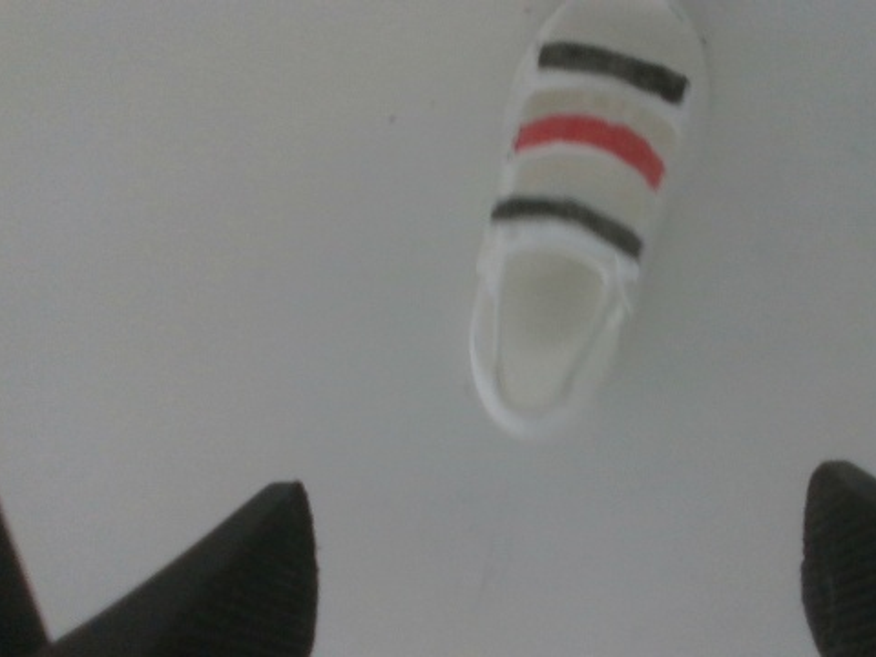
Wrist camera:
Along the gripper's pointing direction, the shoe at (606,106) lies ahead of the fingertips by 5.3 inches.
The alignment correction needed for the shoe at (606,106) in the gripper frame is 0.6 inches to the right and 1.7 inches up.
